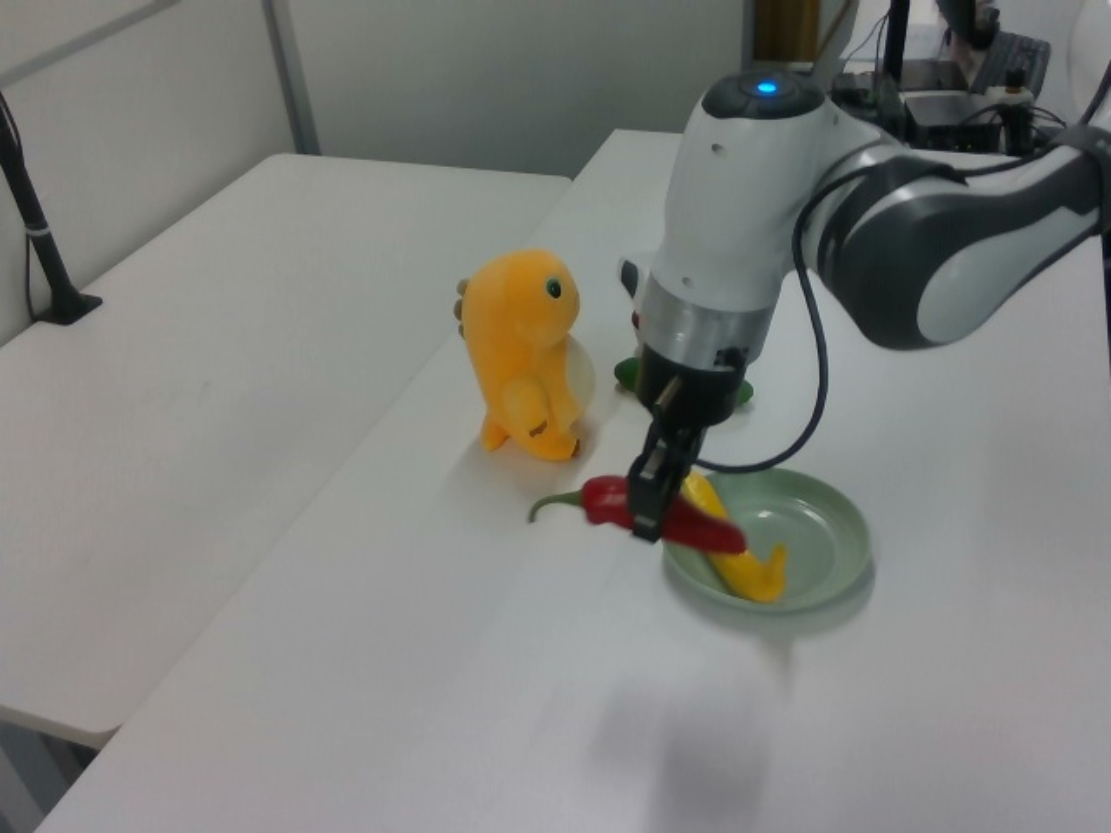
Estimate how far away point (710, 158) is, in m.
0.62
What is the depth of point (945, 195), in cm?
61.0
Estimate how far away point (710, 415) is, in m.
0.73
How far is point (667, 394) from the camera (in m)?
0.73
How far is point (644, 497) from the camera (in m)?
0.76
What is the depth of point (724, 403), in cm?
73.0
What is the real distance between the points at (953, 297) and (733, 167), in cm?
14.5
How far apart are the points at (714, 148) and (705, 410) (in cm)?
18.8
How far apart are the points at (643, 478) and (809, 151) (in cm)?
24.7
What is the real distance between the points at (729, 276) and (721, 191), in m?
0.06
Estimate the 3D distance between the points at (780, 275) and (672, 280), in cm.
7.1
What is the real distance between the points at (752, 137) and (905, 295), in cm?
12.5
